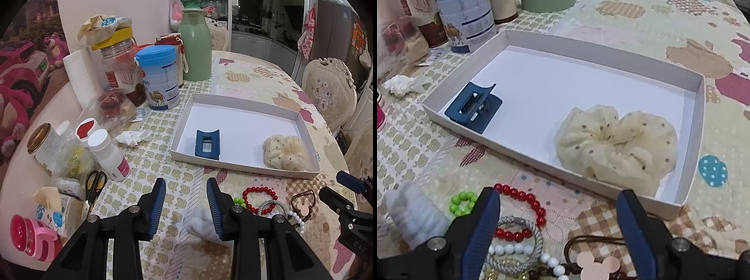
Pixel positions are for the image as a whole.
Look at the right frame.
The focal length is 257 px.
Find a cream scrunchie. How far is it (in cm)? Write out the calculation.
Position in the image: (616, 144)
Endpoints: (560, 126), (676, 163)
Span in the image = √((676 − 560)² + (163 − 126)²) = 122 px
Physical span ≈ 13.1 cm
Distance from the camera = focal length × physical span / span in the image = 257 × 13.1 / 122 = 27.6 cm
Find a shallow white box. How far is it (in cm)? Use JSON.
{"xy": [691, 134], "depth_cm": 28.1}
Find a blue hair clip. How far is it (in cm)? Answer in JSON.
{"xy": [475, 107], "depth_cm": 30.8}
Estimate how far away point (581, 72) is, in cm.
37.7
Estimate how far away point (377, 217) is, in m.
0.24
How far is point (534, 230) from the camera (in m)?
0.21
